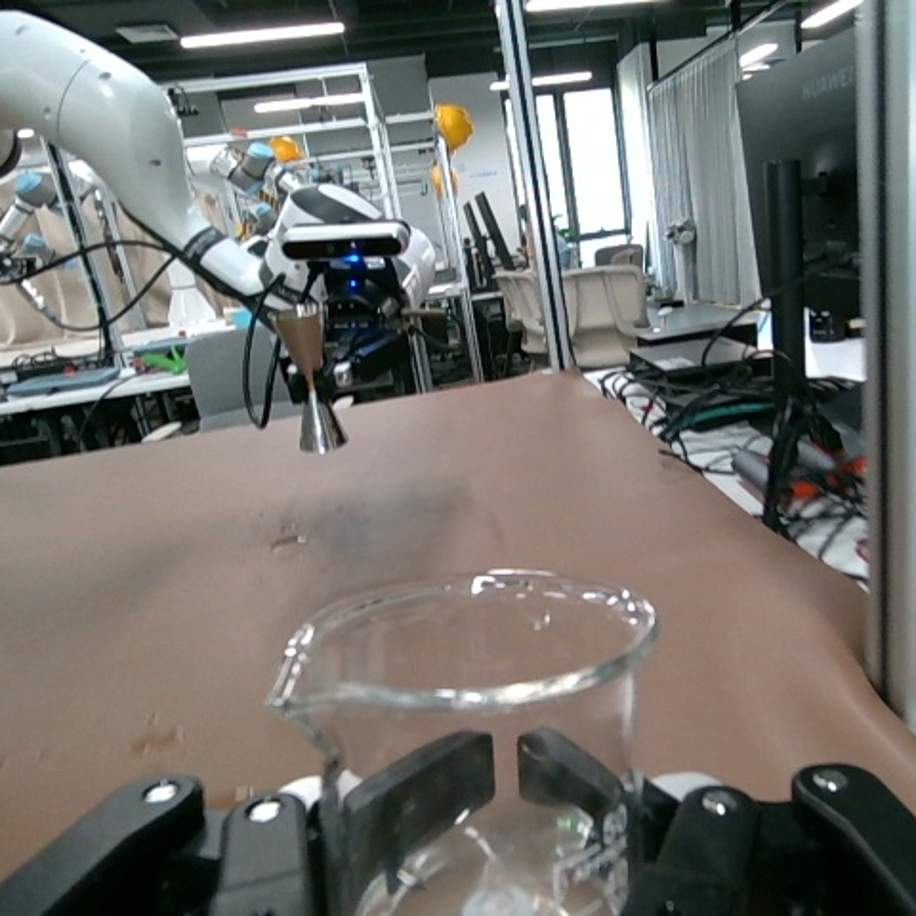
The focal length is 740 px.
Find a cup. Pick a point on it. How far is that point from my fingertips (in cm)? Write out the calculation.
Where the fingertips would meet: at (513, 729), depth: about 16.4 cm
Cup: at (466, 705), depth: about 10.3 cm
Forward = object depth - fingertip depth = 10.3 - 16.4 = -6.1 cm
Right of the fingertips: about -0.3 cm
Down from the fingertips: about -2.5 cm
Straight-line distance = sqrt(forward^2 + right^2 + down^2) = sqrt((-6.1)^2 + (-0.3)^2 + (-2.5)^2) = 6.6 cm
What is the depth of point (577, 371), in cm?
147.7
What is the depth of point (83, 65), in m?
0.724
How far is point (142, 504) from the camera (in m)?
1.021
